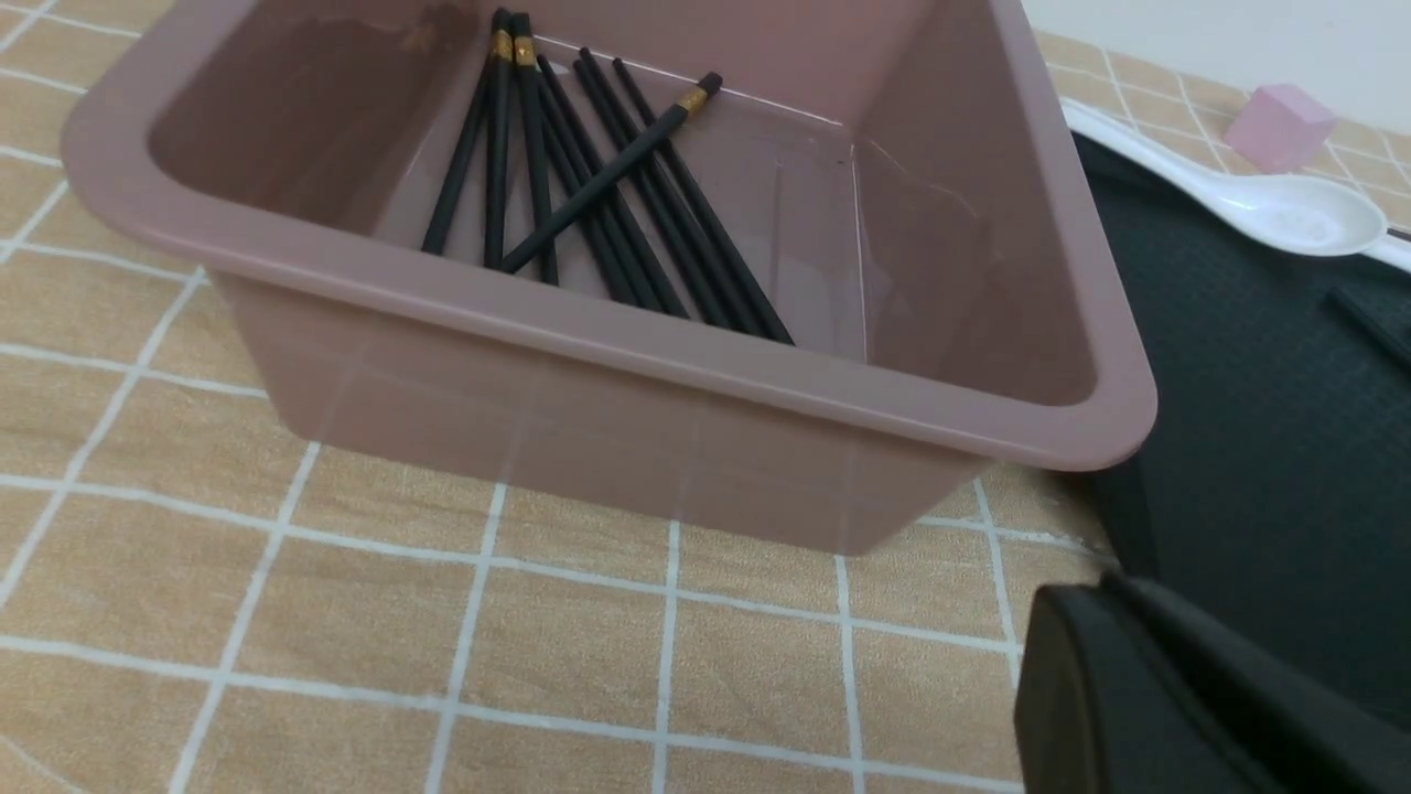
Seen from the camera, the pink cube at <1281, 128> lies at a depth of 557 mm.
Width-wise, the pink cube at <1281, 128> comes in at 47 mm.
